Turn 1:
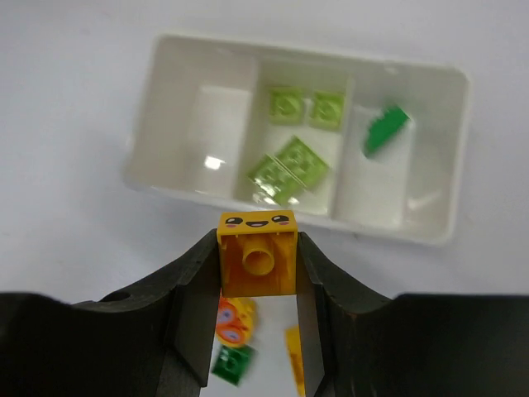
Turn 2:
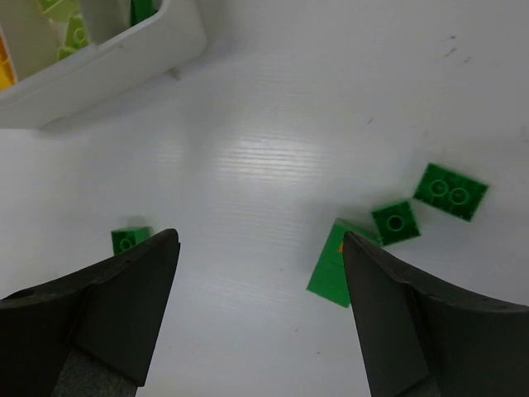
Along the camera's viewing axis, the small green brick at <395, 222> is 26.6 cm out.
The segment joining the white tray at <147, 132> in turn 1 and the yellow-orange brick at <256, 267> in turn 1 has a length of 20.6 cm.
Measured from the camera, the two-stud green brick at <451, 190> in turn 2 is 25.2 cm away.
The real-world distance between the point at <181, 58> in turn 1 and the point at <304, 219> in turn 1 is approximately 19.6 cm.
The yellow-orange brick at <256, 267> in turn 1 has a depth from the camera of 13.0 cm.
